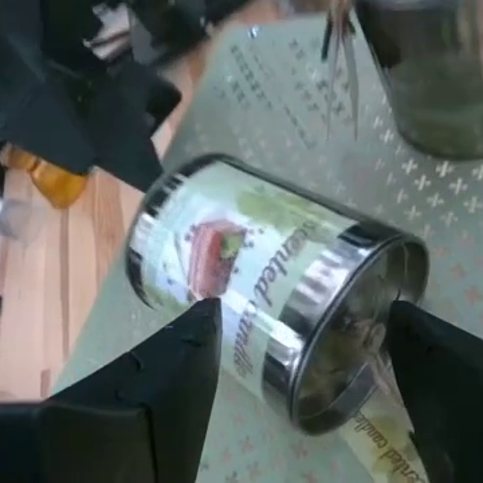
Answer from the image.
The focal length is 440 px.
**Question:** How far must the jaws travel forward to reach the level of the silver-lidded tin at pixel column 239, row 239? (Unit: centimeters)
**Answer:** Approx. 3.6 cm

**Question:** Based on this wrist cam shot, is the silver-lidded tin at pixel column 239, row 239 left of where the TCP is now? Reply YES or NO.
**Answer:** YES

